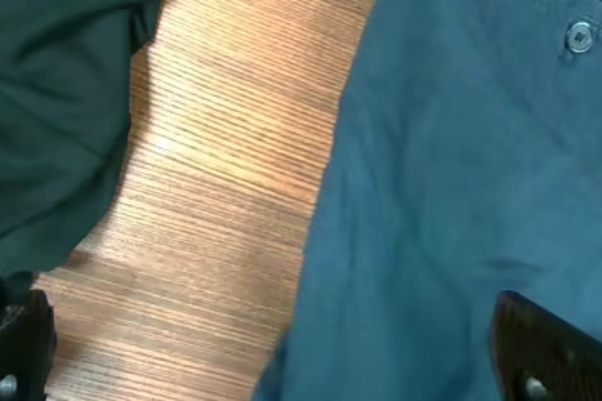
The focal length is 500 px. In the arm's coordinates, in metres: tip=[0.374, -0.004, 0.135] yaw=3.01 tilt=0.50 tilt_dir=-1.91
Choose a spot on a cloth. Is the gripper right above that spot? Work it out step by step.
Cloth: at (545, 171)
Where the gripper would land: (239, 219)
Offset right in the image ≈ 0.157 m
Offset up in the image ≈ 0.024 m
Image right, in the arm's axes = (cos(yaw), sin(yaw)) = (cos(3.01), sin(3.01)) = (-0.991, 0.131)
Image up, in the arm's axes = (-sin(yaw), cos(yaw)) = (-0.131, -0.991)
Move = offset right · image right + offset up · image up = 0.157 · (-0.991, 0.131) + 0.024 · (-0.131, -0.991) = (-0.159, -0.003) m
Target = tip + move = (0.374, -0.004) + (-0.159, -0.003) = (0.215, -0.007) m
Distance to move = √((-0.159)² + (-0.003)²) = 0.159 m
Lined up (within 0.02 m)? 0.159 ≥ 0.02, so no
